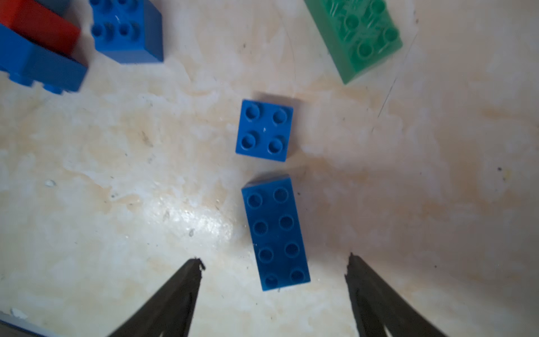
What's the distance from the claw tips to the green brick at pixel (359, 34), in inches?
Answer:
The gap from the gripper tips to the green brick at pixel (359, 34) is around 5.3 inches.
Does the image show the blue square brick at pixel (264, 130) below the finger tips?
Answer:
No.
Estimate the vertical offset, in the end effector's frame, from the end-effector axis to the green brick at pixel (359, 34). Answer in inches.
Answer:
The up/down offset of the green brick at pixel (359, 34) from the tool axis, in the end effector's frame, is 4.1 inches up.
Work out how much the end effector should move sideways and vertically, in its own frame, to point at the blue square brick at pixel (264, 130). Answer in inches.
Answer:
The sideways and vertical offset from the gripper's axis to the blue square brick at pixel (264, 130) is 0.2 inches to the left and 2.1 inches up.
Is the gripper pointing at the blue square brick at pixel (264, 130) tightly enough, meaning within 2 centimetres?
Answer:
No.
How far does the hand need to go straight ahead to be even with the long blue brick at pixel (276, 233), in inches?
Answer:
In the gripper's forward direction, the gap from the tips to the long blue brick at pixel (276, 233) measures 1.1 inches.
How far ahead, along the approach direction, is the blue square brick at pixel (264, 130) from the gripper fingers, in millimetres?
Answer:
Depth-wise, along the approach, the blue square brick at pixel (264, 130) lies in front of the fingers by 53 millimetres.
